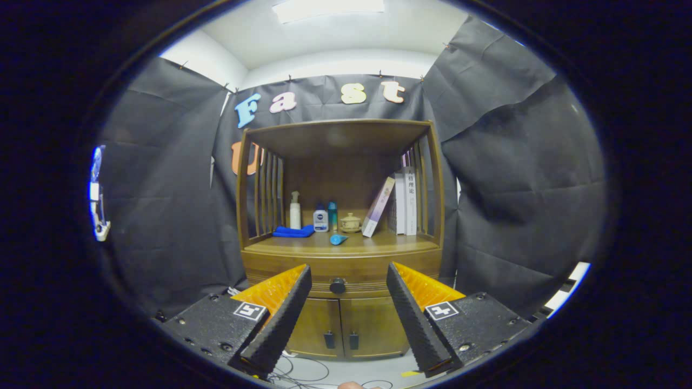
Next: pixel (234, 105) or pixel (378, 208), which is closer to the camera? Pixel (378, 208)
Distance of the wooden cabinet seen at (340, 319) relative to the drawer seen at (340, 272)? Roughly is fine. Around 182 millimetres
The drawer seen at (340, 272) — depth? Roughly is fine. Around 383 millimetres
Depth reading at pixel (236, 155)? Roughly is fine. Around 1054 millimetres
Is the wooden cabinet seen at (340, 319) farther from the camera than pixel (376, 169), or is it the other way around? Pixel (376, 169)
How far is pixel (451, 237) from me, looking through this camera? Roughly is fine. Around 969 millimetres
